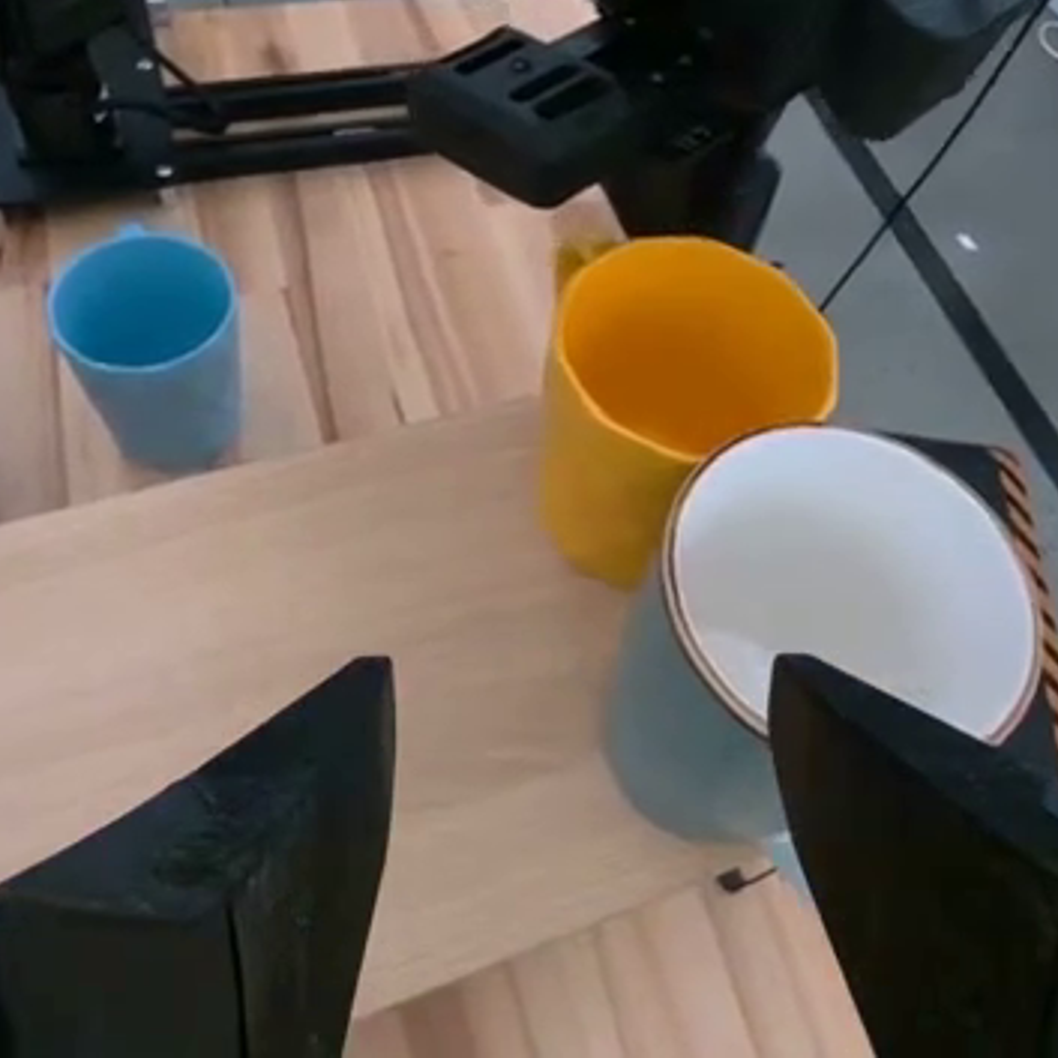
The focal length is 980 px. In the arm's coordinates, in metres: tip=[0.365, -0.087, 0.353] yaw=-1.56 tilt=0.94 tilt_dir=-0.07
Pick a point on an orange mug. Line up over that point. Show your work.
Orange mug: at (693, 349)
Where the gripper would land: (465, 975)
Error right in the image ~ 0.069 m
Error up in the image ~ 0.185 m
Image right, in the arm's axes = (cos(yaw), sin(yaw)) = (cos(-1.56), sin(-1.56)) = (0.011, -1.000)
Image up, in the arm's axes = (-sin(yaw), cos(yaw)) = (1.000, 0.011)
Move = error right * image right + error up * image up = 0.069 * (0.011, -1.000) + 0.185 * (1.000, 0.011) = (0.186, -0.067) m
Target = tip + move = (0.365, -0.087) + (0.186, -0.067) = (0.551, -0.154) m
Distance to move = sqrt(0.186**2 + (-0.067)**2) = 0.198 m
Already lined up (within 0.02 m)? 0.198 >= 0.02, so no
